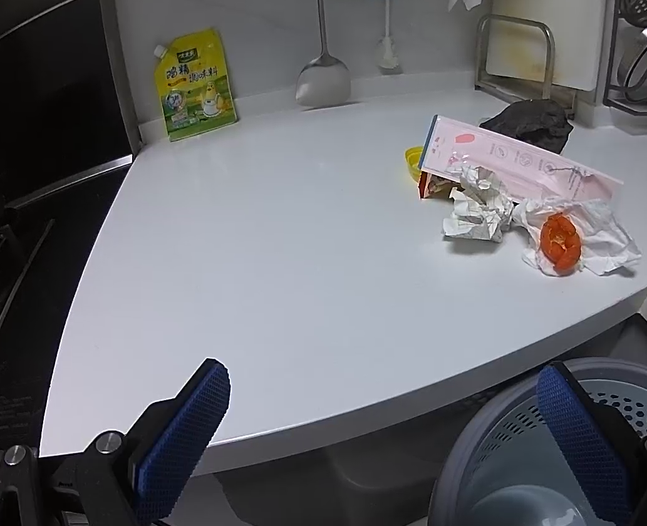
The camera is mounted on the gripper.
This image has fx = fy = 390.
The range from the camera to the surface at [329, 95] is 61.6 cm.
The surface at [449, 414] appears at a camera distance of 26.1 cm.
The depth at the surface at [592, 59] is 40.3 cm.
From where the picture was taken, the surface at [130, 225] is about 39.7 cm away.
The image puts the surface at [644, 5] at a depth of 33.2 cm.
From where the picture was taken, the surface at [545, 267] is about 26.2 cm away.
The camera sees the surface at [228, 142] at a depth of 56.6 cm.
Measured point to point, the surface at [329, 95] and the surface at [228, 142] are 19.3 cm apart.
